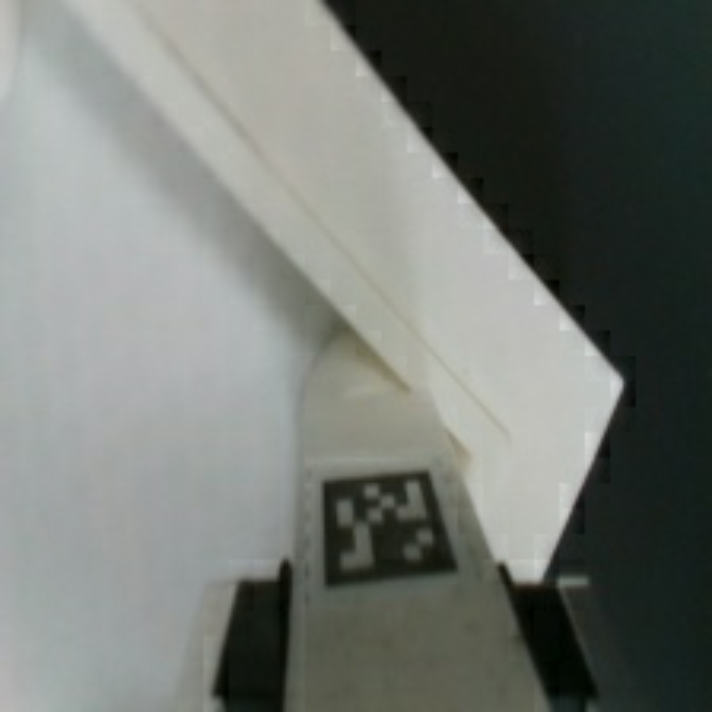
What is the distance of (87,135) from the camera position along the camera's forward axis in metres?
0.127

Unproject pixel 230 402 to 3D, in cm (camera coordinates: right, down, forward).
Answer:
(-3.7, 0.8, 14.3)

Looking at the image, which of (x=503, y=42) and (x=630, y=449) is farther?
(x=630, y=449)

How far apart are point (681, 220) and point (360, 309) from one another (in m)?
0.100

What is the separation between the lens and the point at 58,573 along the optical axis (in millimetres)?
148

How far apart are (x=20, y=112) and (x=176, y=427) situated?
2.31 inches

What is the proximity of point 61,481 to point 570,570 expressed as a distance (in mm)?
155

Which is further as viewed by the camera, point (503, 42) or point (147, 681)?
point (147, 681)

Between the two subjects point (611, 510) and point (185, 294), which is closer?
point (185, 294)

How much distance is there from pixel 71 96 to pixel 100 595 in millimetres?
81

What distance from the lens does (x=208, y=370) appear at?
5.54 inches

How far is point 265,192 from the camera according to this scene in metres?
0.107

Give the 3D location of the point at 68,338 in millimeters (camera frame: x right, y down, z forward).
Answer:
(-79, -2, 136)

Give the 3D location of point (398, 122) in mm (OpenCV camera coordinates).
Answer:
(8, -27, 106)

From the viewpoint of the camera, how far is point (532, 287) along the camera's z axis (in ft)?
0.379

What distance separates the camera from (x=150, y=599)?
15.2cm

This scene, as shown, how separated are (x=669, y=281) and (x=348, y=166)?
0.103 metres

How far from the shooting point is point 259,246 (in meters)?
0.136

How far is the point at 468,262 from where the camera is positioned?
0.113 meters

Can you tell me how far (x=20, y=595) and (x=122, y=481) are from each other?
0.124 ft

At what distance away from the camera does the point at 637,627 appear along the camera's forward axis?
16.9 cm
